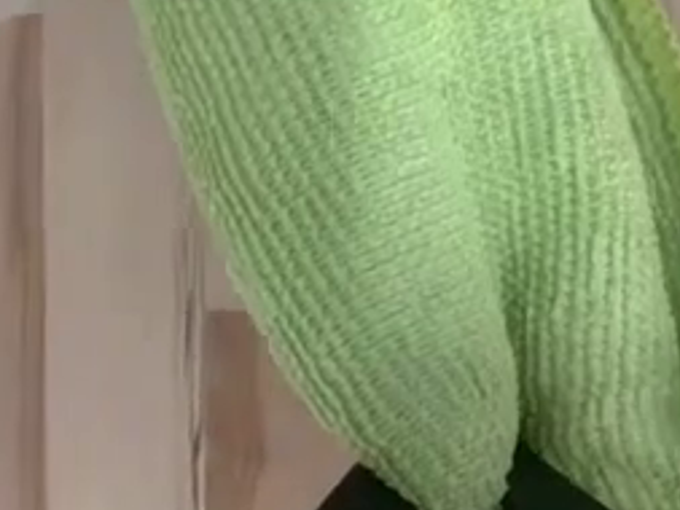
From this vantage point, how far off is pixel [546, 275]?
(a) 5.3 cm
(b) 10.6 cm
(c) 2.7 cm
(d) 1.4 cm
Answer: b
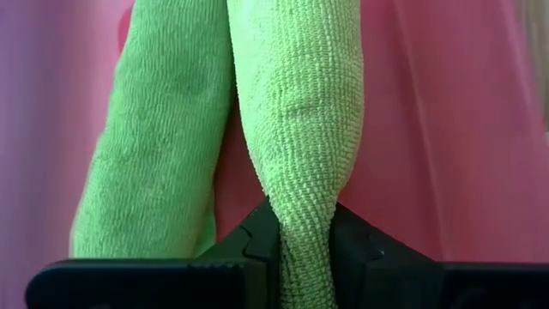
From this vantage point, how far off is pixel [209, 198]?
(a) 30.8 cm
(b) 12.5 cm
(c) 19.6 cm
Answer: b
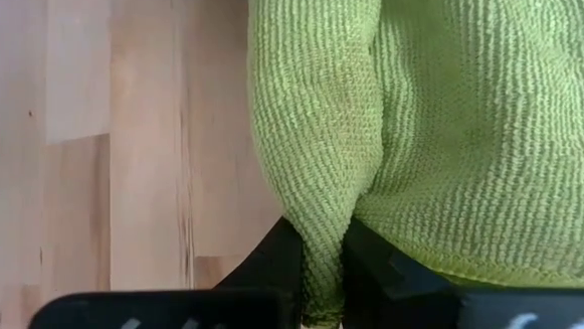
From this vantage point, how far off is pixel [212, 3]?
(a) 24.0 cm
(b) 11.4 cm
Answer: b
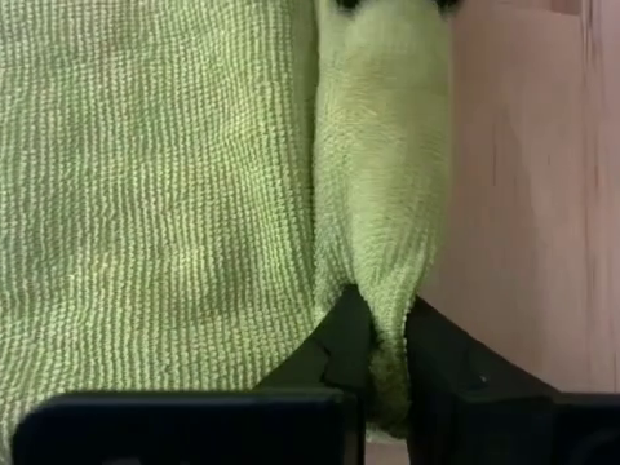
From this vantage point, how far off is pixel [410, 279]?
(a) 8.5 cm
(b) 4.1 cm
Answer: a
